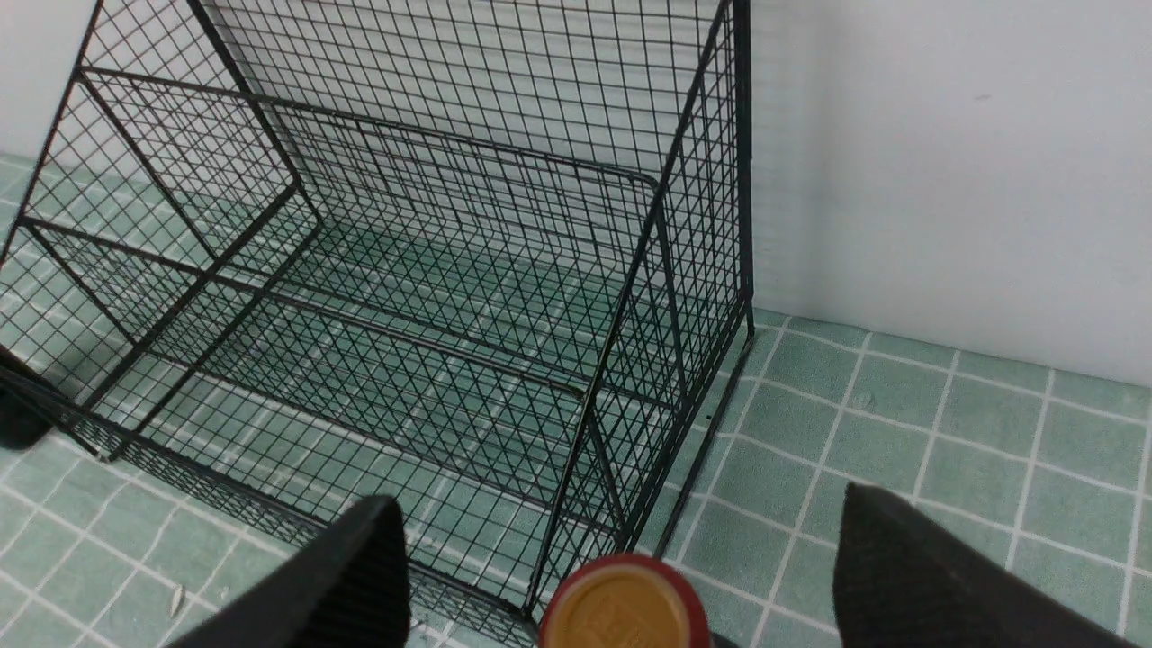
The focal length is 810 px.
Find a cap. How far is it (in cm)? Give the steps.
Location: (616, 607)
Endpoints: (551, 600), (699, 600)
Size in the image = 699 - 551 = 148 px
True size: about 3.0 cm
Distance from the camera = focal length * true size / size in the image = 810 * 3.0 / 148 = 16.4 cm
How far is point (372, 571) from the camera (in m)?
0.10
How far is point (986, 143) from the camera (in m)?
0.37
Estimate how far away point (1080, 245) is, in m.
0.39
